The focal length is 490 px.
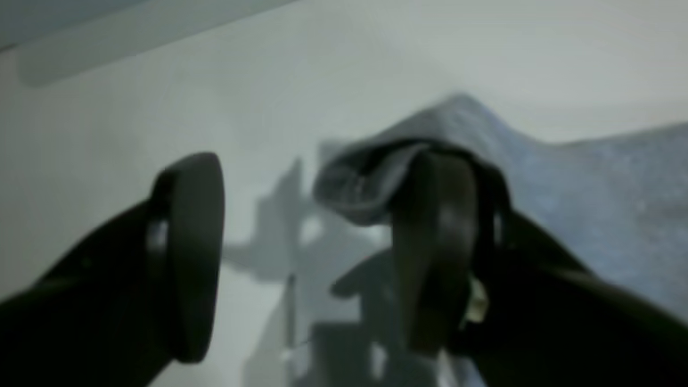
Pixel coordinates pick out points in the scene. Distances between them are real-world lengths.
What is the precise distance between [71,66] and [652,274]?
0.56m

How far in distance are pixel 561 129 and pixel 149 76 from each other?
0.38m

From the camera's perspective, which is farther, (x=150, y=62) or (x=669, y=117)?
(x=150, y=62)

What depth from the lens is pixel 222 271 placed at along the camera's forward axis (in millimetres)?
381

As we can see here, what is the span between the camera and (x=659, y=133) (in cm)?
31.6

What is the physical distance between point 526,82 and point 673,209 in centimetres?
12.3

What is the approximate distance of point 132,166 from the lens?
1.469 feet

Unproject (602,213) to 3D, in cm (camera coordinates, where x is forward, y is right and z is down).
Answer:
(30.3, 15.6, 1.3)

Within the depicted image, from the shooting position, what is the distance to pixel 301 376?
33.7 cm

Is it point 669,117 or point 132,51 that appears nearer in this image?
point 669,117

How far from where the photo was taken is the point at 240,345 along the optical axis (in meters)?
0.36

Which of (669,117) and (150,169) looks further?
(150,169)

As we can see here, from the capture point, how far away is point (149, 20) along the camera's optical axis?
0.50m

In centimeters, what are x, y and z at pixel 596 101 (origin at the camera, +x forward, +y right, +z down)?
(33.2, 16.7, -6.1)

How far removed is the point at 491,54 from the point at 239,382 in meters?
0.30

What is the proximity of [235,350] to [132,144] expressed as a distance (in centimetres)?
22.8

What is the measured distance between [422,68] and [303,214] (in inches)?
5.72

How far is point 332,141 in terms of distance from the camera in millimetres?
386

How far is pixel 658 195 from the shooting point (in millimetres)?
304

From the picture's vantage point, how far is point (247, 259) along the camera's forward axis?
1.240 ft

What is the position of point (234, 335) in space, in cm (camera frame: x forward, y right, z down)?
(36.2, -8.4, 10.9)
